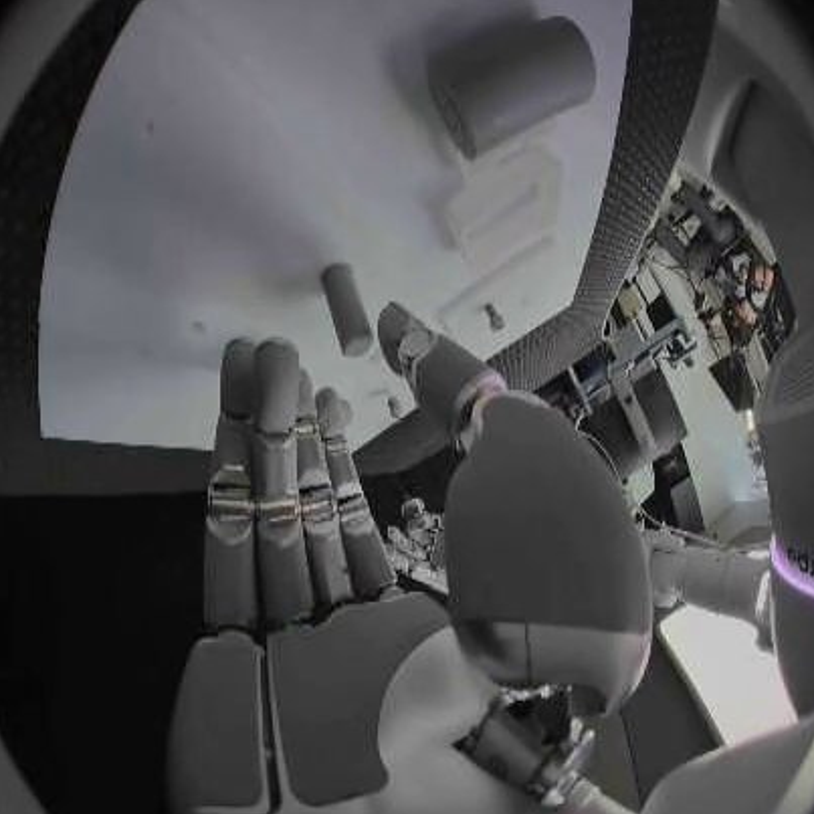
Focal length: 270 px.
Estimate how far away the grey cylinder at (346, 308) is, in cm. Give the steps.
Physical size ≈ 4.2 cm
Opposite edges: (334, 264), (360, 354)
Size in pixels = sqrt((360 - 334)^2 + (354 - 264)^2) = 94 px
Depth = focal length * physical size / size in pixels = 270 * 4.2 / 94 = 12.1 cm
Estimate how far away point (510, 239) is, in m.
0.166
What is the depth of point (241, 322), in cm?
12.3
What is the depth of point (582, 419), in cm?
111.5
